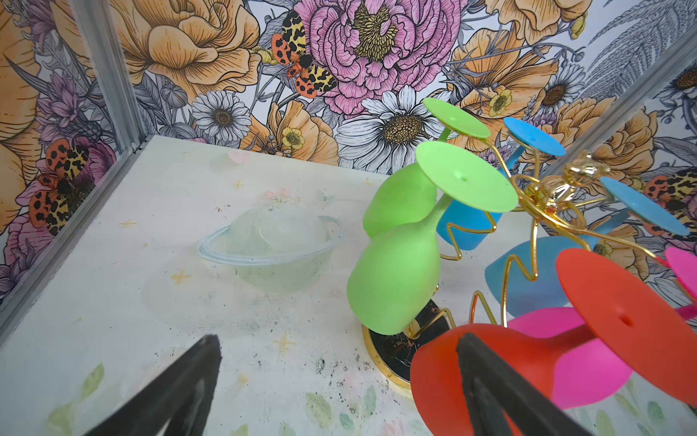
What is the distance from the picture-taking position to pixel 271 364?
334 millimetres

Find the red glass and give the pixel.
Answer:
(434, 377)

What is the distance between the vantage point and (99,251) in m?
0.37

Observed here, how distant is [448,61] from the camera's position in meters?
0.55

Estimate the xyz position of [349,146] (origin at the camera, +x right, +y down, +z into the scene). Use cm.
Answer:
(2.7, -16.1, 67.1)

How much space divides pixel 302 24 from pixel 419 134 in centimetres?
37.7

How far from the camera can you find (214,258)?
16.14 inches

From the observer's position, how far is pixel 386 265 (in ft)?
0.72

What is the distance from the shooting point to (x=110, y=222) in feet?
1.32

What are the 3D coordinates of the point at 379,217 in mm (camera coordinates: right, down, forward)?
(56, 10, 341)

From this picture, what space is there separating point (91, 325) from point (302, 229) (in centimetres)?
32.0

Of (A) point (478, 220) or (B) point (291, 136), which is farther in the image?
(B) point (291, 136)

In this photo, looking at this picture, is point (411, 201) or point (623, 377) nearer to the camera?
point (623, 377)

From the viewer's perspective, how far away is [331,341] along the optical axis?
375 mm

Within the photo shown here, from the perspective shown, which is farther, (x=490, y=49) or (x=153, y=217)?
(x=490, y=49)

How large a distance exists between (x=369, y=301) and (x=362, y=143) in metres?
0.50

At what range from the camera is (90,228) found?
38.8cm

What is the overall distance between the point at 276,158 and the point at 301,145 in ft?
0.25
